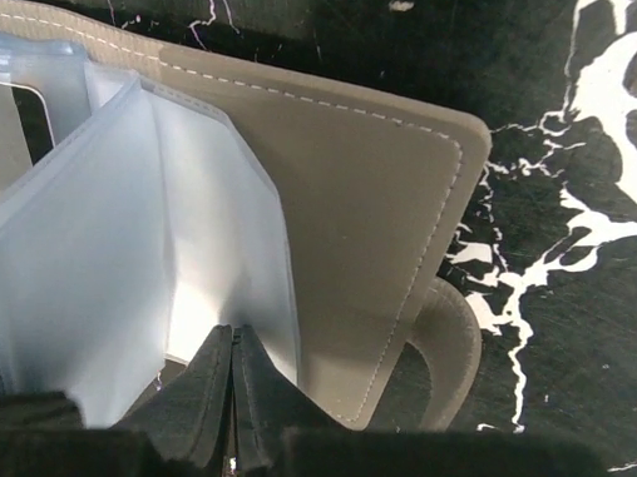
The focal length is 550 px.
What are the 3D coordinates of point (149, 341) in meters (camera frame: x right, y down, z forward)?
(-0.043, 0.026, 0.132)

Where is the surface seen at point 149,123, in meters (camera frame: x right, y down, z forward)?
(-0.034, -0.023, 0.108)

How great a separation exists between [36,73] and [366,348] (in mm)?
95

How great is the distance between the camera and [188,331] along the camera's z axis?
0.15 m

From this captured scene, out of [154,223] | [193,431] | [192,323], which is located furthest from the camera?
[192,323]

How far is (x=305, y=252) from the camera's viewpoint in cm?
12.1

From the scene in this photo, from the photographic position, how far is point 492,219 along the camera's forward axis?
109mm

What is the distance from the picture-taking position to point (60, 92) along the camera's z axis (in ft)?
0.34

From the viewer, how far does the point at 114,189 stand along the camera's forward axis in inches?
3.98

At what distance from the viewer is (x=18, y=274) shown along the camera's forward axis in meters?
0.08

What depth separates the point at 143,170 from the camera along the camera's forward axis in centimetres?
10.9

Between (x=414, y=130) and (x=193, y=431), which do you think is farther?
(x=414, y=130)

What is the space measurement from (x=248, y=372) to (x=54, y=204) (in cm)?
4.7

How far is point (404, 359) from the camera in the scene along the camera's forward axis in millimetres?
142

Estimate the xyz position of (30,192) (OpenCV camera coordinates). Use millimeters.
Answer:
(-45, -7, 80)

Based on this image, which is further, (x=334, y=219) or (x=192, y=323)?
(x=192, y=323)

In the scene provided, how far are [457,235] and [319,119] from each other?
36mm

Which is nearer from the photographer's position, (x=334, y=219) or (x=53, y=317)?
(x=53, y=317)

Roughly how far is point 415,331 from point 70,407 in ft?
0.25

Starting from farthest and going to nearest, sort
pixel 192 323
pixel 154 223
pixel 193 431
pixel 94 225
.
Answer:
pixel 192 323 > pixel 154 223 > pixel 94 225 > pixel 193 431

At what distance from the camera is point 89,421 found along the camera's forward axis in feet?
0.37
